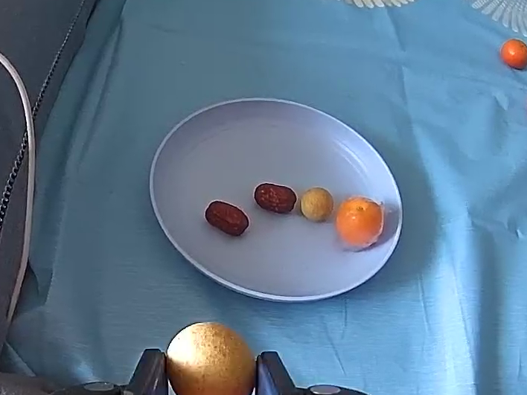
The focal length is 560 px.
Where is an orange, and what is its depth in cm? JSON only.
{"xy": [360, 218], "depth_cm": 40.2}
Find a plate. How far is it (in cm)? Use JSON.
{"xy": [231, 147], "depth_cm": 46.2}
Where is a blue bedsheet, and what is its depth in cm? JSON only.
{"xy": [525, 291], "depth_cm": 41.2}
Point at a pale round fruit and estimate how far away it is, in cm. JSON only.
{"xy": [211, 362], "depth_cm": 13.9}
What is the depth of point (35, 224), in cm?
39.0
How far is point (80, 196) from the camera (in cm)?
41.2
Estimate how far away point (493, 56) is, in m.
0.60
